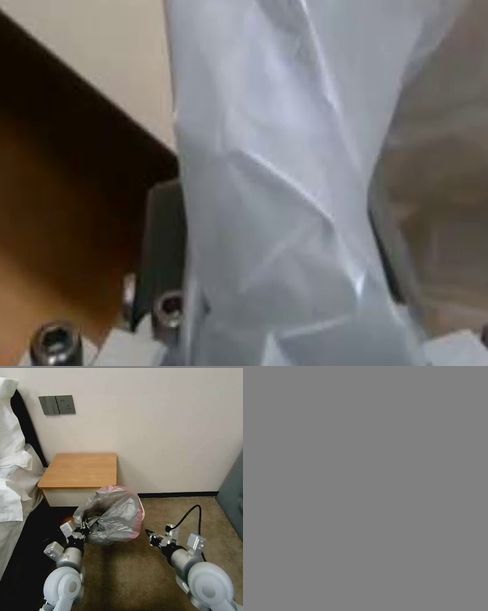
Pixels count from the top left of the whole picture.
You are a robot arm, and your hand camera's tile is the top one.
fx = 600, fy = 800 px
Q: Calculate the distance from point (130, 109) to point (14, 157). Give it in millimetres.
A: Approximately 290 millimetres.
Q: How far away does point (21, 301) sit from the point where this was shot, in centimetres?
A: 45.9 centimetres from the camera.
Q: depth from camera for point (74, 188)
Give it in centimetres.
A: Roughly 55.5 centimetres.
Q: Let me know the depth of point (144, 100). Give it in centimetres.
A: 28.0 centimetres, roughly.
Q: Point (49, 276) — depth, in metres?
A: 0.488 metres, roughly.
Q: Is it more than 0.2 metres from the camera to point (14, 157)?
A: yes
